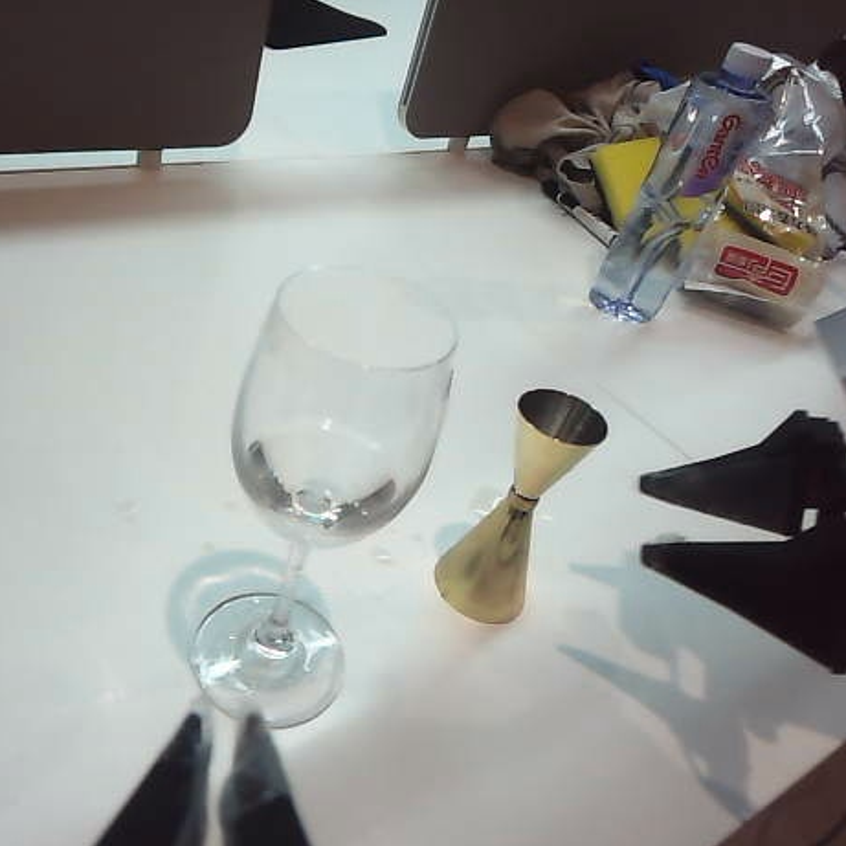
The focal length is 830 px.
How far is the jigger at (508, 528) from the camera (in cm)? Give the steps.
Physical size ≈ 13.2 cm
Opposite edges: (466, 613), (573, 397)
Apparent size = √((573 - 466)² + (613 - 397)²) = 241 px
Distance from the camera = focal length · physical size / apparent size = 830 · 13.2 / 241 = 45.5 cm
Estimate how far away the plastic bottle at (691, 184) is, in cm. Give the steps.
Physical size ≈ 6.0 cm
Opposite edges: (653, 165), (721, 199)
Apparent size = √((721 - 653)² + (199 - 165)²) = 76 px
Distance from the camera = focal length · physical size / apparent size = 830 · 6.0 / 76 = 65.5 cm
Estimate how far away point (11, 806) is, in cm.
33.1
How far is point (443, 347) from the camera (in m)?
0.286
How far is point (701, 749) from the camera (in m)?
0.416
